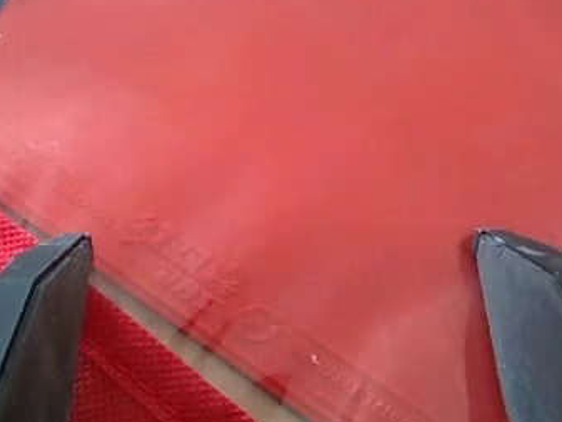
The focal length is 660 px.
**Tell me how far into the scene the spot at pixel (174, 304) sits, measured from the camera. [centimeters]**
The spot at pixel (174, 304) sits about 12.6 cm away.

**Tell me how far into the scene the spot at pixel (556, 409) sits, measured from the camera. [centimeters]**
The spot at pixel (556, 409) sits about 9.4 cm away.

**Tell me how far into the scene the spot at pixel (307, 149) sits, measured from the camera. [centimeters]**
The spot at pixel (307, 149) sits about 13.5 cm away.

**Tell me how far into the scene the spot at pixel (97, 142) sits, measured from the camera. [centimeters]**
The spot at pixel (97, 142) sits about 13.3 cm away.

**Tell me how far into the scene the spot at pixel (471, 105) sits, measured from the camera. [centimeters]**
The spot at pixel (471, 105) sits about 13.9 cm away.

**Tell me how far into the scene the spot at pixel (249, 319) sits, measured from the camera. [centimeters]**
The spot at pixel (249, 319) sits about 12.6 cm away.

